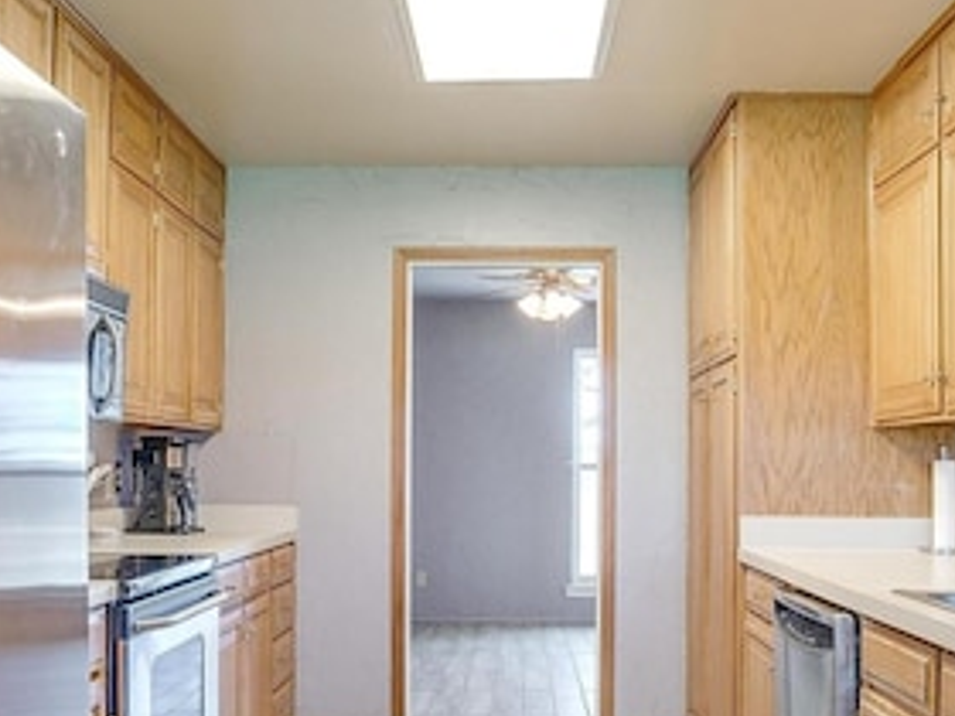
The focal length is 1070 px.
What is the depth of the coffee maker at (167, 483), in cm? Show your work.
Endpoints: (162, 432), (162, 533)
Actual span: about 38.6 cm
Span in pixels = 533 - 432 = 101 px
Distance = focal length * actual span / span in pixels = 1070 * 38.6 / 101 = 408.9 cm
